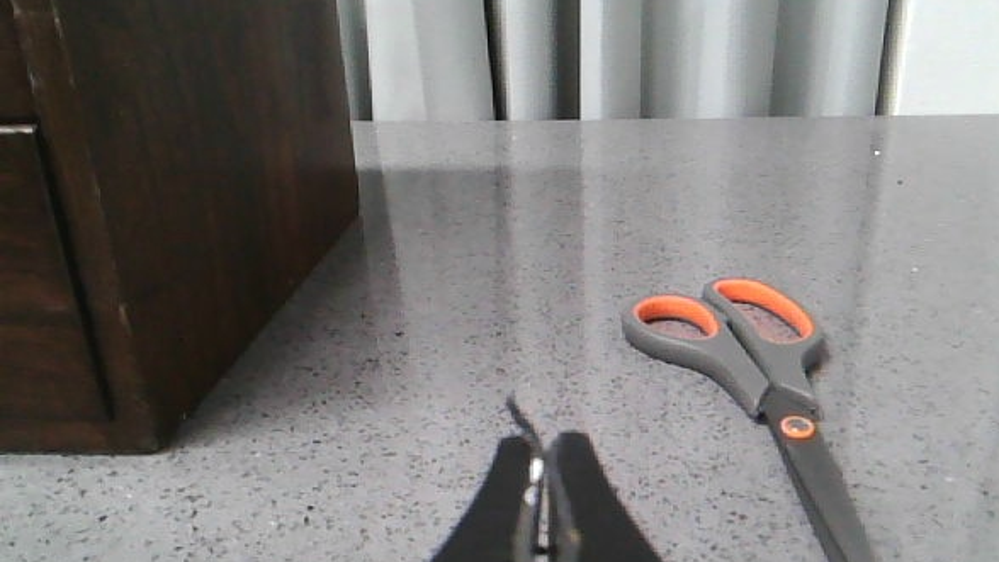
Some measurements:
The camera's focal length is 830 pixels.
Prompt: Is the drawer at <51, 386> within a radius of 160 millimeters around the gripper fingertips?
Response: no

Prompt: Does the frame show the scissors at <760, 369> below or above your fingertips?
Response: In the frame, the scissors at <760, 369> is above the fingertips.

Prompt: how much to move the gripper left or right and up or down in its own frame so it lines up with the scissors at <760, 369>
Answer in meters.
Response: In gripper coordinates, pointing the fingers straight at the scissors at <760, 369> calls for a shift of 0.082 meters to the right and 0.078 meters down.

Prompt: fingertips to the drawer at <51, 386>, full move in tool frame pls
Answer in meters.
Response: The hand-frame displacement from the fingertips to the drawer at <51, 386> is 0.162 meters to the left, 0.063 meters down and 0.148 meters forward.

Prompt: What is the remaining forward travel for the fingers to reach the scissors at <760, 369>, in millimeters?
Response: The scissors at <760, 369>: 184 millimeters.

